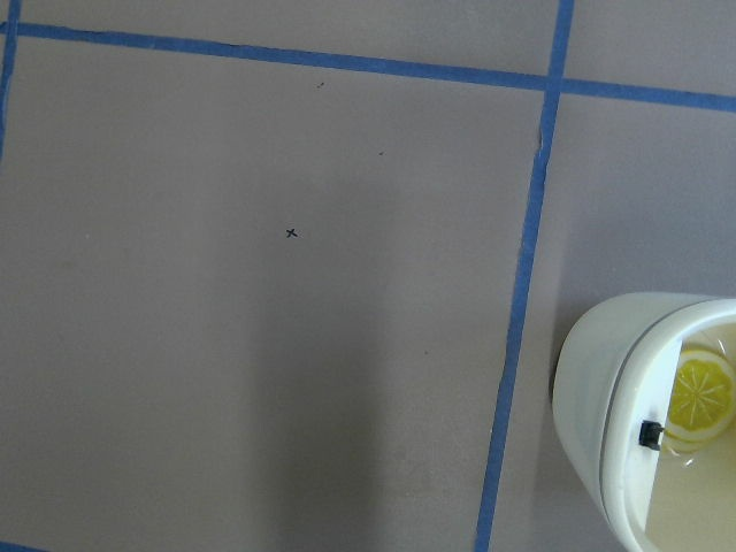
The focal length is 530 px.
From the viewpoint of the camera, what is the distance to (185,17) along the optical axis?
387 mm

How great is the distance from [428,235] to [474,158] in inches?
2.44

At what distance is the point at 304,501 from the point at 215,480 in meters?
0.068

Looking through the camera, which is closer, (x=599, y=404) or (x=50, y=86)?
(x=599, y=404)

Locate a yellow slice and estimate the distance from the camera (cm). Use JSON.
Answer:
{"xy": [703, 391], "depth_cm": 35.1}

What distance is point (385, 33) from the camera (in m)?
0.373

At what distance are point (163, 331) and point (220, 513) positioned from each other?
14.2 cm

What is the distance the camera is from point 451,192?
37.2 centimetres

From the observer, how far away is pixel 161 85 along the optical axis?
390 millimetres

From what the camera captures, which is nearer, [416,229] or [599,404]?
[599,404]

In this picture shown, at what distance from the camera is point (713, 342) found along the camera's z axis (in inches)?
13.78

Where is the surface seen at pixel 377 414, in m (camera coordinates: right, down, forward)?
(0.006, 0.101, 0.382)

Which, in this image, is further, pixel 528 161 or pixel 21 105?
pixel 21 105

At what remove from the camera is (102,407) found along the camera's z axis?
402 millimetres

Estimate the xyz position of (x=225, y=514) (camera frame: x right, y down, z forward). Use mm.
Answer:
(-107, 179, 395)

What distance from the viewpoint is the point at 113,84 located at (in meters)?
0.394

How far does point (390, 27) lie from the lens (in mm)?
373

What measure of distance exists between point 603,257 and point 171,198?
310 mm
